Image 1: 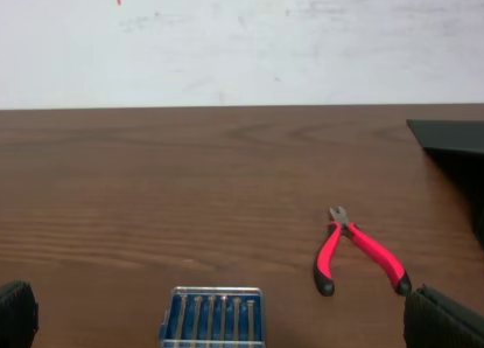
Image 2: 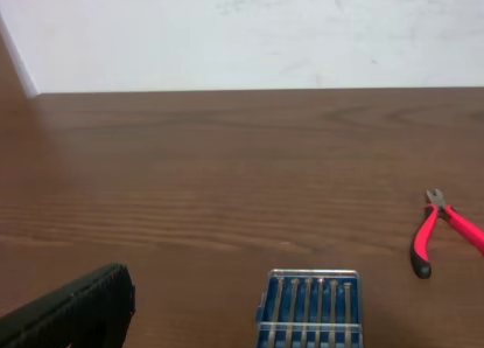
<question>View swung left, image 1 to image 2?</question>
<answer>yes</answer>
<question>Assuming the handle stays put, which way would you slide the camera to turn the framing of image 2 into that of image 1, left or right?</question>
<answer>right</answer>
